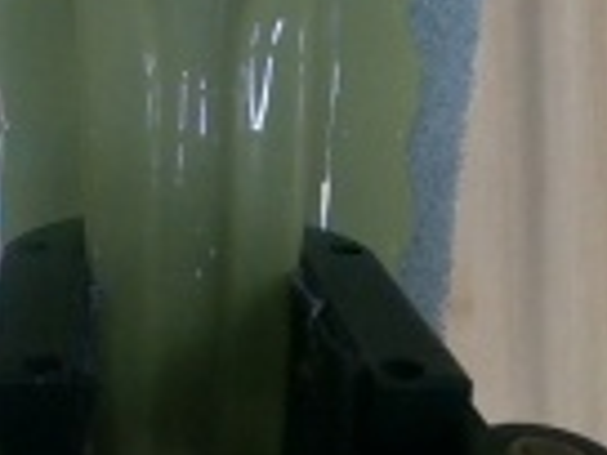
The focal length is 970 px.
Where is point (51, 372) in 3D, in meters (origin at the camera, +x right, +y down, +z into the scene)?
(-0.020, 0.012, 0.075)

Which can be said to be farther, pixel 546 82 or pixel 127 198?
pixel 546 82

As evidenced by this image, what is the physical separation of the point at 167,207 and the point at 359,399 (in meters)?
0.03

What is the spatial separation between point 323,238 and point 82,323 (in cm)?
3.1

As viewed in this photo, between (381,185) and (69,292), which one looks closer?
(69,292)

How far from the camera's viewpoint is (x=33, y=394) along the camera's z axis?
72mm

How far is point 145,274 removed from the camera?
3.56 inches

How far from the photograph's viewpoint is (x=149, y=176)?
3.53 inches

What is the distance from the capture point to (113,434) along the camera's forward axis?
92mm

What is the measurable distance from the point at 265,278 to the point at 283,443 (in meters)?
0.02

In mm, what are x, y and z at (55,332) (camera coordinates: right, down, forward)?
(-21, 9, 79)

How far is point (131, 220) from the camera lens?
90mm

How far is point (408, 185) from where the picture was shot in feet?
0.41

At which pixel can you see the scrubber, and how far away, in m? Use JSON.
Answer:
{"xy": [167, 64], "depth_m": 0.090}

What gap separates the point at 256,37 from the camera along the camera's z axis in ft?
0.30

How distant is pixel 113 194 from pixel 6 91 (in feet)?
0.06

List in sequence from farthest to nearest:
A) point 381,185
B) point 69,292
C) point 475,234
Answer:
point 475,234 → point 381,185 → point 69,292

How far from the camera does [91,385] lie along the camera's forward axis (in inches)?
2.95
